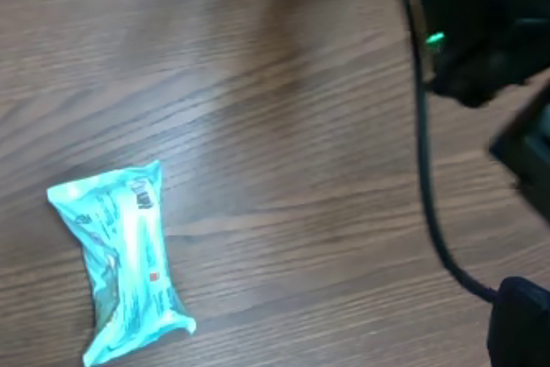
Question: Is the teal packet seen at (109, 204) leftward or rightward of the gripper?
Options: left | right
Answer: left

Question: If the end effector travels 0.098 m straight along where it's pointed, does it stop short of the teal packet?
Options: No | Yes
Answer: Yes

